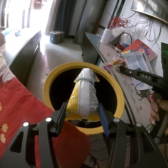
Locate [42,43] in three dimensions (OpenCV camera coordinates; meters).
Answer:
(-0.893, -0.875, 1.387)

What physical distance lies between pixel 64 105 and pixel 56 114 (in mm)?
21

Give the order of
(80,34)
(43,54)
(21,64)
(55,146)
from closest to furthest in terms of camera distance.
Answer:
1. (55,146)
2. (21,64)
3. (43,54)
4. (80,34)

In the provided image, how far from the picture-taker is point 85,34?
1015 mm

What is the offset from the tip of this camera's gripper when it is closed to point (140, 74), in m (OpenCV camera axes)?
(0.118, -0.057, 0.001)

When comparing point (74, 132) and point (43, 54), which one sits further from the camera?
point (43, 54)

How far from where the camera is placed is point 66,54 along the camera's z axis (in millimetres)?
1281

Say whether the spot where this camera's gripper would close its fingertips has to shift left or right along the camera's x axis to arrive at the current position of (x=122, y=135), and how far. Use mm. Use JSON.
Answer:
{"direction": "right", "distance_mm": 36}

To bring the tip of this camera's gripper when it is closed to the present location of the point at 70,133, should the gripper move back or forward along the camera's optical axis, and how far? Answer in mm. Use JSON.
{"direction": "back", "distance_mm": 30}

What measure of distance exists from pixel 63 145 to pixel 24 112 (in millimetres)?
81

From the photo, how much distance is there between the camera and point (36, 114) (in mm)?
103

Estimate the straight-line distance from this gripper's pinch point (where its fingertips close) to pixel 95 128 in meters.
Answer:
0.09

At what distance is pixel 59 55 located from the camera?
1.21 metres

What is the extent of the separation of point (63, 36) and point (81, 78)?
173.4 cm

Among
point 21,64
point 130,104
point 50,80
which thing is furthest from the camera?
point 21,64

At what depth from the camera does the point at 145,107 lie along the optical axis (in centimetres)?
36.6

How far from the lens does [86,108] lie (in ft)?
0.35

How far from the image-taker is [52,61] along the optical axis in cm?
109.5

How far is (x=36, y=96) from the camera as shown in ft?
2.27

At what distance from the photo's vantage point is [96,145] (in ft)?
1.46

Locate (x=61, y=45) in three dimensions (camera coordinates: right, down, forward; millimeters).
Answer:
(-478, -813, 1470)

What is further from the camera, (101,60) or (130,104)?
(101,60)

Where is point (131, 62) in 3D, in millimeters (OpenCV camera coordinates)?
(379, -175, 539)

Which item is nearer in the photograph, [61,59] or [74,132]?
[74,132]

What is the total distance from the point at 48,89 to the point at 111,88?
23.0 cm

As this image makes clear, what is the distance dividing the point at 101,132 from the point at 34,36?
45.77 inches

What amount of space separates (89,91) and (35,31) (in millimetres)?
1252
